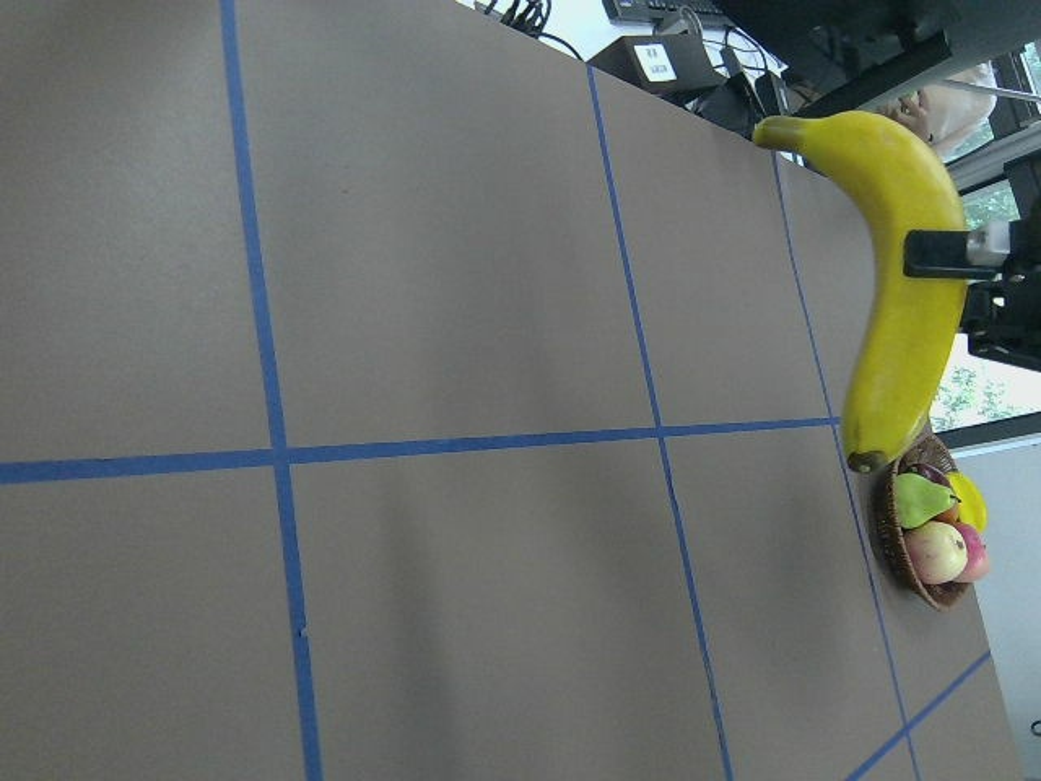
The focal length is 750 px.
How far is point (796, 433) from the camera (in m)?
0.933
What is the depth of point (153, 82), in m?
0.453
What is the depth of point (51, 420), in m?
0.371
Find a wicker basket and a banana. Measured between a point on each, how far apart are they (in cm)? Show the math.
Wicker basket: pixel (927, 451), depth ≈ 114.2 cm
Banana: pixel (887, 170), depth ≈ 39.4 cm
Offset in the image plane ≈ 47.2 cm
Depth offset = 114.2 - 39.4 = 74.8 cm
Straight-line distance = √(offset in the image plane² + depth offset²) = √(47.2² + 74.8²) = 88.4 cm
